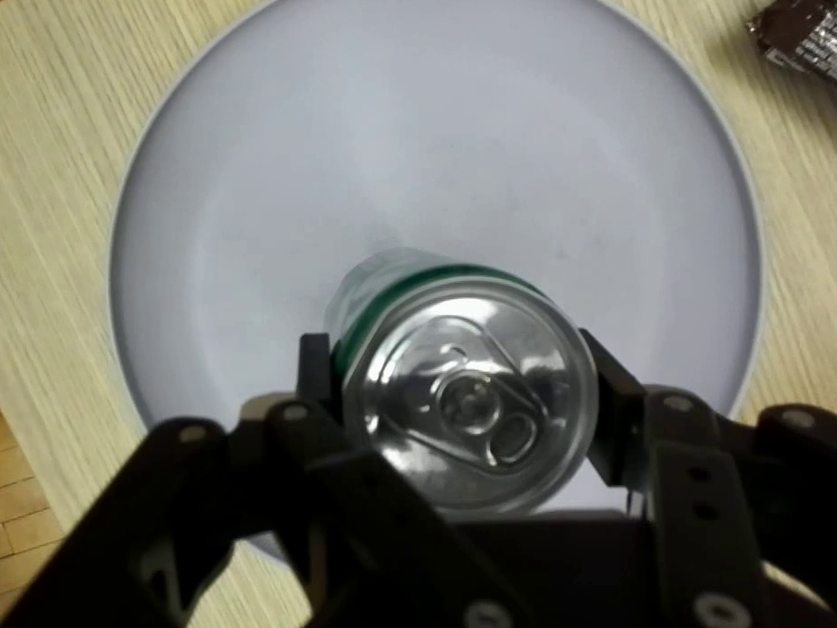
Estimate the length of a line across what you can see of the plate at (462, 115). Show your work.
True size ≈ 25.5 cm
Opposite edges: (120, 207), (747, 192)
Size in pixels = √((747 − 120)² + (207 − 192)²) = 627 px
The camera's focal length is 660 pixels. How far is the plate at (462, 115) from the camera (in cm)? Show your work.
Depth = focal length × true size / size in pixels = 660 × 25.5 / 627 = 26.8 cm
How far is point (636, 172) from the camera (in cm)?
26.6
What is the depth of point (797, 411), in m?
0.120
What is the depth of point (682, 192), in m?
0.263
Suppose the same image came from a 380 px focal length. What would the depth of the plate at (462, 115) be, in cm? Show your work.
Depth = focal length × true size / size in pixels = 380 × 25.5 / 627 = 15.5 cm
